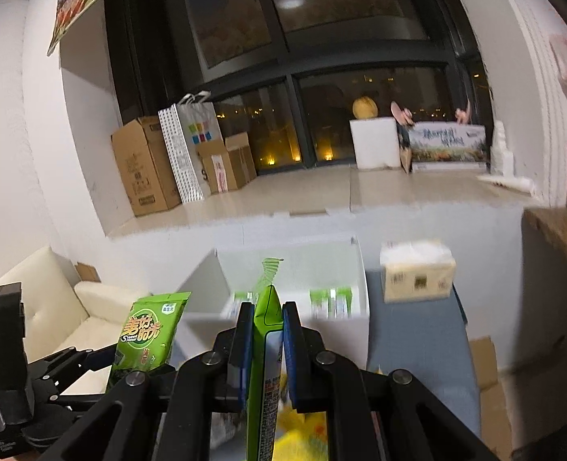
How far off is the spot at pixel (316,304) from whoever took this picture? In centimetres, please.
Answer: About 44 centimetres.
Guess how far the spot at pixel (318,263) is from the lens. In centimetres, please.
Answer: Depth: 46 centimetres.
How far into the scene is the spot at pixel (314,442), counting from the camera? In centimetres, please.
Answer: About 20 centimetres.
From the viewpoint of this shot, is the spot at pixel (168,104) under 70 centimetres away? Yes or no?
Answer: No
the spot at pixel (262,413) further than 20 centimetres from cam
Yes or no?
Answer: No
